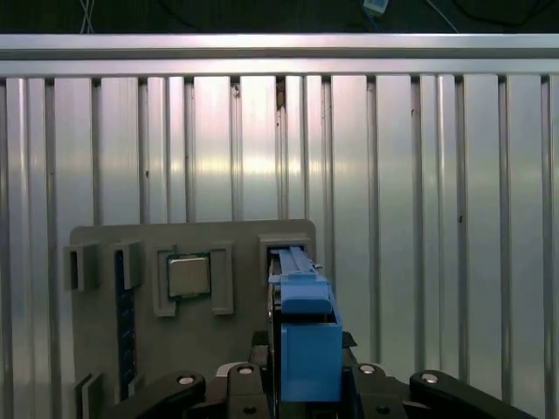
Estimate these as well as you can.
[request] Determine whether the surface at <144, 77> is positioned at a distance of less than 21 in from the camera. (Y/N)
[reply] Y
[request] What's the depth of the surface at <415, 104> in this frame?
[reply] roughly 12.3 in
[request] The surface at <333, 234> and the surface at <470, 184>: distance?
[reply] roughly 5.2 in
